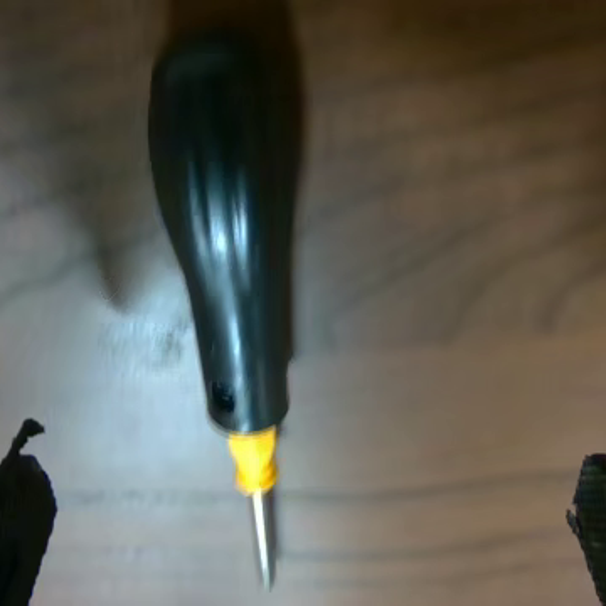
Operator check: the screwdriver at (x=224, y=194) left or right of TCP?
left

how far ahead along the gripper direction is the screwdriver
approx. 0.5in

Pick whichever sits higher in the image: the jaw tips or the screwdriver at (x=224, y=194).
the screwdriver at (x=224, y=194)

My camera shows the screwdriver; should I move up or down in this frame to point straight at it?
up

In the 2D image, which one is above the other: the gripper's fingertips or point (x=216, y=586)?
the gripper's fingertips

